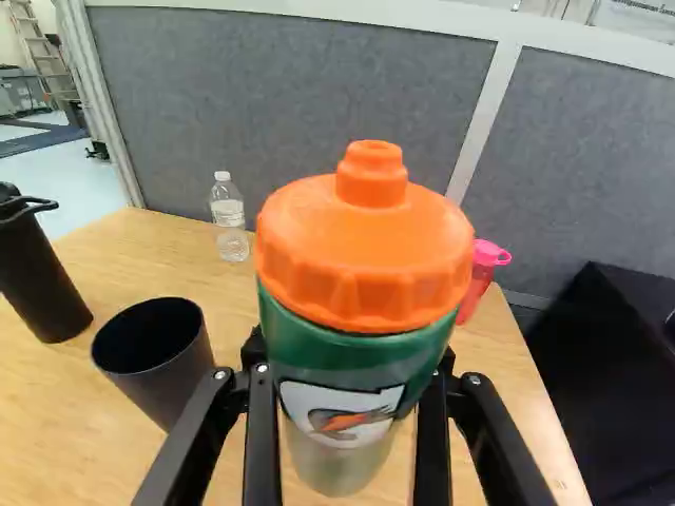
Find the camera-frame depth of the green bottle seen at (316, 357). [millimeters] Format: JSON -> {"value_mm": 66}
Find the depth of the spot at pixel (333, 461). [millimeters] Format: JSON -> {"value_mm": 112}
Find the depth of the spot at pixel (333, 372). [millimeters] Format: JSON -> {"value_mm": 68}
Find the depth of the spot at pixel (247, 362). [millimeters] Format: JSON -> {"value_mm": 125}
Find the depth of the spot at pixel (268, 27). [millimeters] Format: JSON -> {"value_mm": 466}
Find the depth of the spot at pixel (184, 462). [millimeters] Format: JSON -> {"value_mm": 85}
